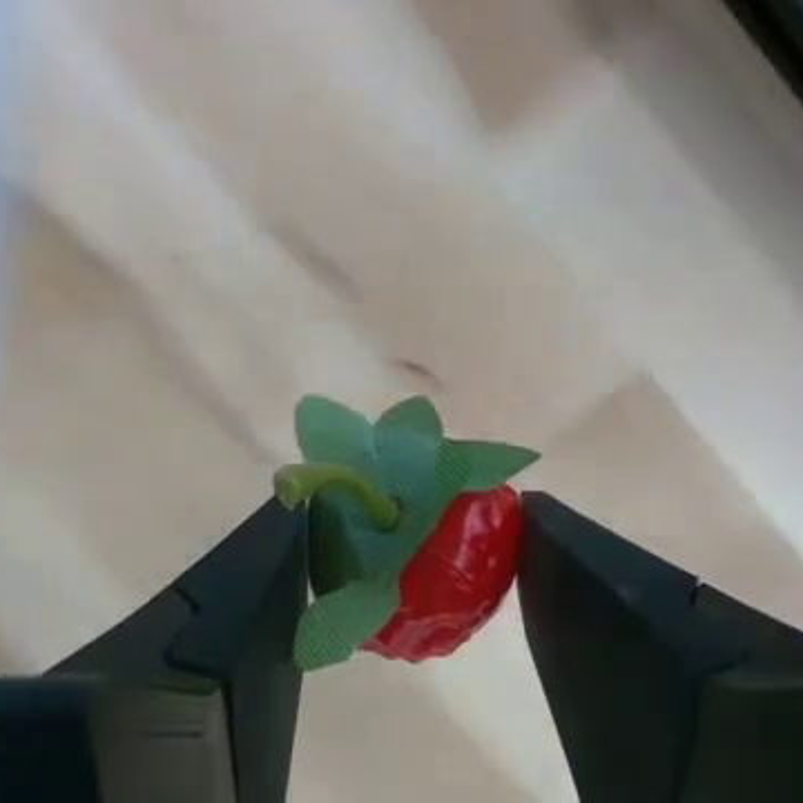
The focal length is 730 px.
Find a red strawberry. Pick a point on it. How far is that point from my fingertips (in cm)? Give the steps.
Where the fingertips would meet: pixel (435, 527), depth ≈ 10.9 cm
Red strawberry: pixel (433, 567), depth ≈ 9.7 cm
Ahead = object depth − fingertip depth = 9.7 − 10.9 = -1.2 cm
Right of the fingertips ≈ -0.1 cm
Down from the fingertips ≈ 0.4 cm
Total distance = √(ahead² + right² + down²) = √((-1.2)² + (-0.1)² + 0.4²) = 1.3 cm
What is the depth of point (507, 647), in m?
0.183
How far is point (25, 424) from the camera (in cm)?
18.6
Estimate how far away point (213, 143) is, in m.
0.161
